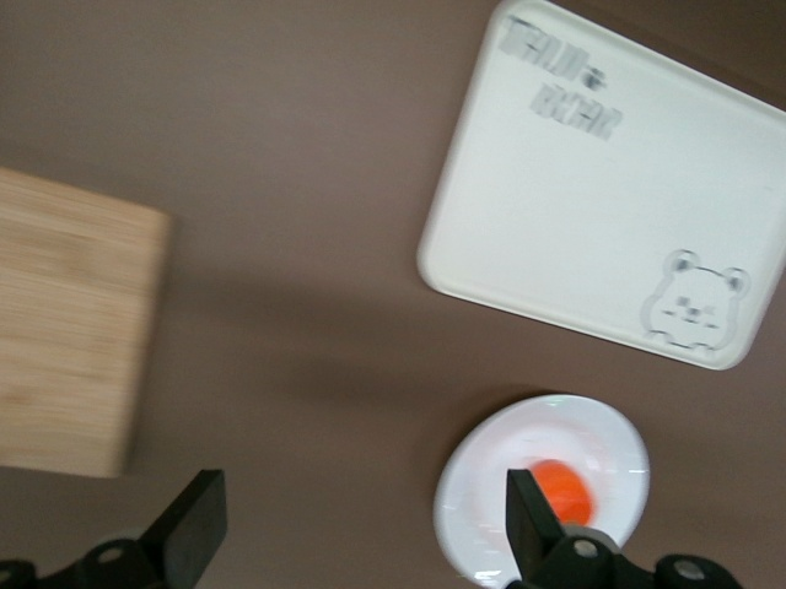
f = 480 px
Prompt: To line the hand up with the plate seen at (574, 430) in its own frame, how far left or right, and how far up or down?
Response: Move the gripper 7.7 in to the right and 4.0 in down.

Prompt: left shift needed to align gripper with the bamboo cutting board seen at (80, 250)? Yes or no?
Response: yes

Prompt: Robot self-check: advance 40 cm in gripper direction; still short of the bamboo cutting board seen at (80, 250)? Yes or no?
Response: no

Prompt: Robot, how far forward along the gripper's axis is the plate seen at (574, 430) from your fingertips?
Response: Looks like 12.7 in.

